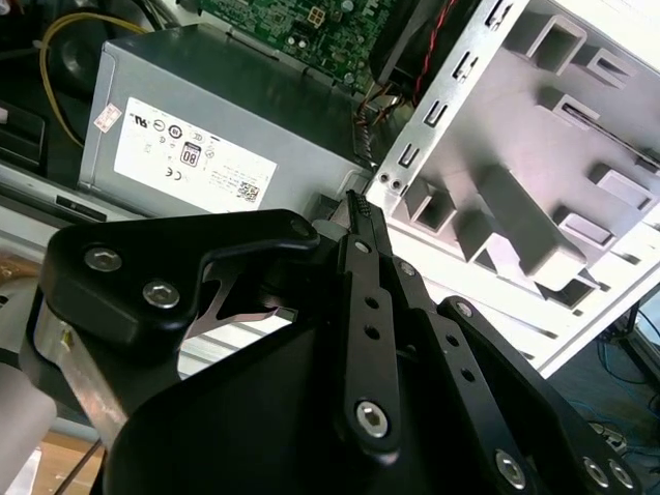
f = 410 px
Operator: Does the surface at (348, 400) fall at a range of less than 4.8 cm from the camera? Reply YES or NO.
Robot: NO.
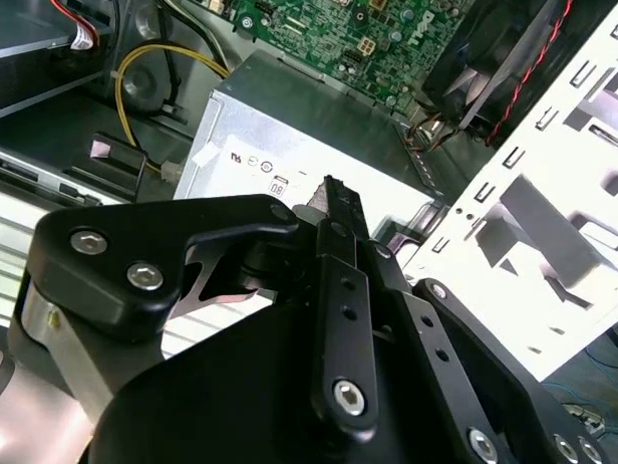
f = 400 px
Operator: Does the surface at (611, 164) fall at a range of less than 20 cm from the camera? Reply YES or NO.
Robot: NO.
